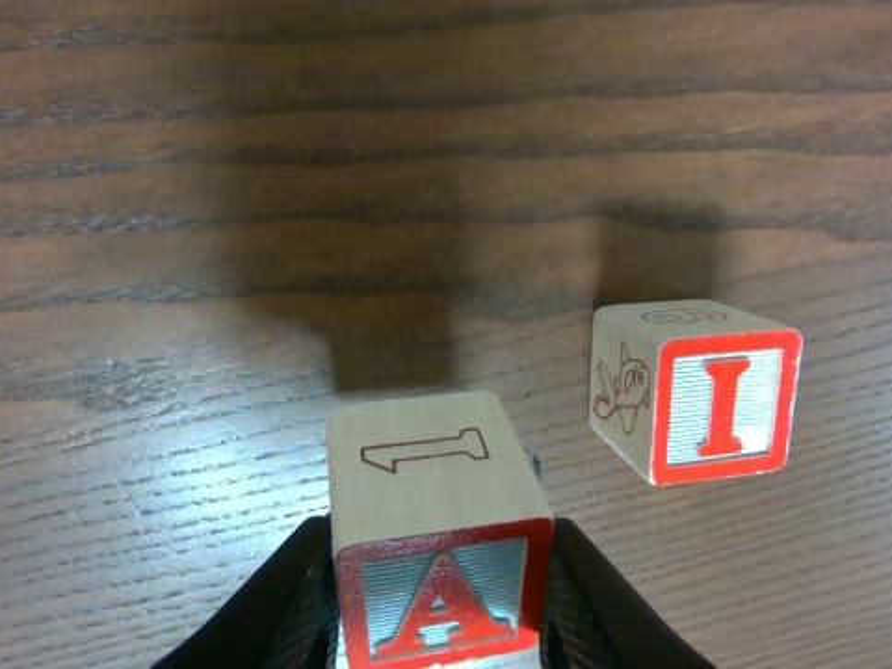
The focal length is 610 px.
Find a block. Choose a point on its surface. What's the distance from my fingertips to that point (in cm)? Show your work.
Where the fingertips would meet: pixel (427, 548), depth ~ 9.5 cm
Block: pixel (695, 363), depth ~ 11.1 cm
Ahead = object depth - fingertip depth = 11.1 - 9.5 = 1.6 cm
Right of the fingertips ~ 4.9 cm
Down from the fingertips ~ -2.8 cm
Distance = sqrt(ahead**2 + right**2 + down**2) = sqrt(1.6**2 + 4.9**2 + (-2.8)**2) = 5.9 cm
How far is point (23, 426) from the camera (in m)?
0.124
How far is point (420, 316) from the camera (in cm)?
13.2
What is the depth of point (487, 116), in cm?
12.4
